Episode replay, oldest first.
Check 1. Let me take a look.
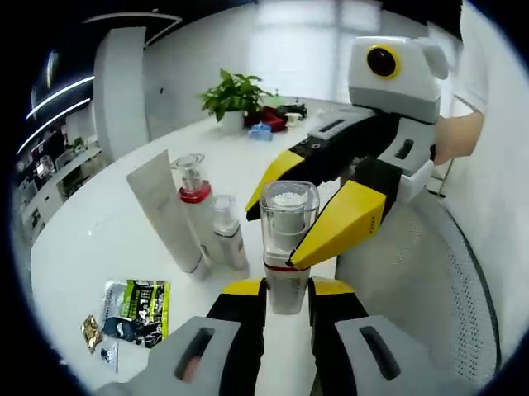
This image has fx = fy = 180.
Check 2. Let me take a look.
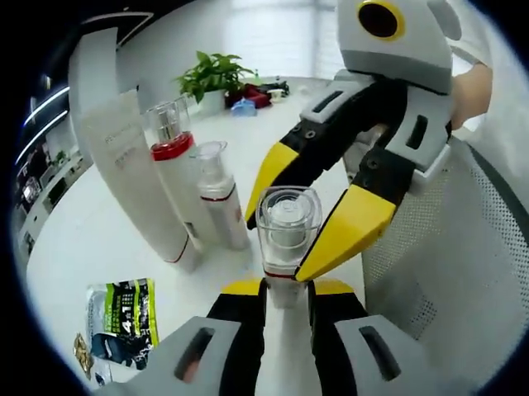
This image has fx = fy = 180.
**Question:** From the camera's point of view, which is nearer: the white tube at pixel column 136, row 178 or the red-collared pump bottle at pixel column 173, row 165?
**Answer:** The white tube

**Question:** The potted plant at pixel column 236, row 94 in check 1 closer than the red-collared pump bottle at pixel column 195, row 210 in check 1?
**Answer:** No

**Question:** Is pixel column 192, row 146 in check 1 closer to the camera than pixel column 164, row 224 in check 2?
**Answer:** No

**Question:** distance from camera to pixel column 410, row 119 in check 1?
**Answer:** 9.2 cm

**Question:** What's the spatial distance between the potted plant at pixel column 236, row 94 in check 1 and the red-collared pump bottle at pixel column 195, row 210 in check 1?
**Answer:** 83.5 cm

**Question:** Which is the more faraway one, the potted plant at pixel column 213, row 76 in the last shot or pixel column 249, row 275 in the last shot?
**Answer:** The potted plant at pixel column 213, row 76 in the last shot

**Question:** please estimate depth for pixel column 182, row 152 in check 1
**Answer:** 66.2 cm

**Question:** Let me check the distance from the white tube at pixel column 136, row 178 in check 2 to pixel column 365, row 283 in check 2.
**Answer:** 23.8 cm

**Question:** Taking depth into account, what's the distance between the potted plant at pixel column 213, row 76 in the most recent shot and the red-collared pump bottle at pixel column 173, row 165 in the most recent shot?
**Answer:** 76.7 cm

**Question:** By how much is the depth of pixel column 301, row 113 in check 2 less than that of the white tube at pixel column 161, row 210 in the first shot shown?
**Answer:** 4.4 cm

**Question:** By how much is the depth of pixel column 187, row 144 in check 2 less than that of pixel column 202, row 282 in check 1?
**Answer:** 9.4 cm

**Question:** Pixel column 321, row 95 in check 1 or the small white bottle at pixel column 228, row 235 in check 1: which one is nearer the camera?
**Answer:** The small white bottle at pixel column 228, row 235 in check 1

